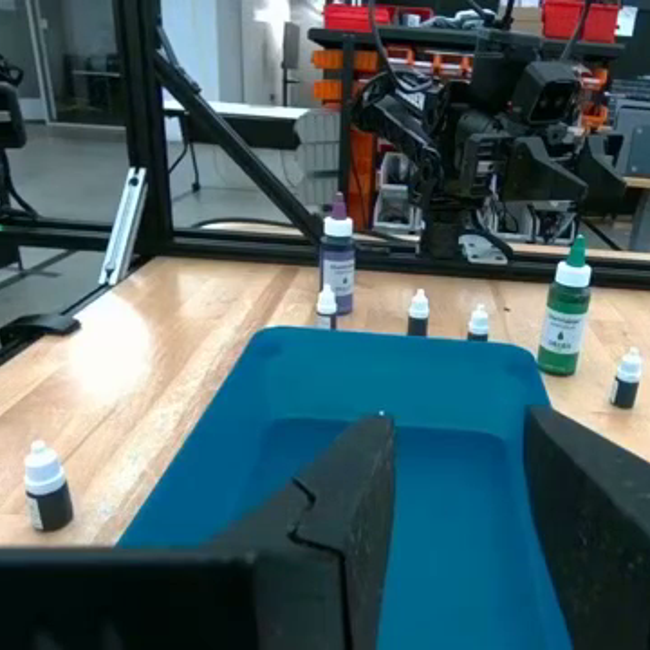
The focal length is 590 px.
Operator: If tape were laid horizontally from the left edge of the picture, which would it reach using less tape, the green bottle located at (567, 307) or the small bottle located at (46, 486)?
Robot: The small bottle.
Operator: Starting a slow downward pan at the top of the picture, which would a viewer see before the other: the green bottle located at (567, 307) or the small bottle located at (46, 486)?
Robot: The green bottle.
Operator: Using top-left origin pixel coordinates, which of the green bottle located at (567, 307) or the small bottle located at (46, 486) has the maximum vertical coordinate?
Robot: The small bottle.
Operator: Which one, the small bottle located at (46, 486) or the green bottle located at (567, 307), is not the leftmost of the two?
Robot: The green bottle.
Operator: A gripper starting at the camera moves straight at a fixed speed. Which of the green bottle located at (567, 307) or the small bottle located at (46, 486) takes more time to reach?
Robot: The green bottle.
